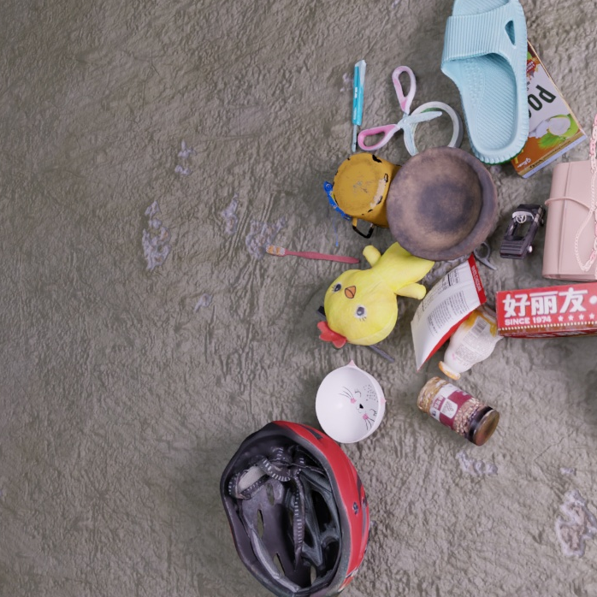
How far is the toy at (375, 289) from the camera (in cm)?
117.9
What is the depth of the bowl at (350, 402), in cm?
119.8
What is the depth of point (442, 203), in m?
1.085
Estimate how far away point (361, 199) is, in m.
1.146
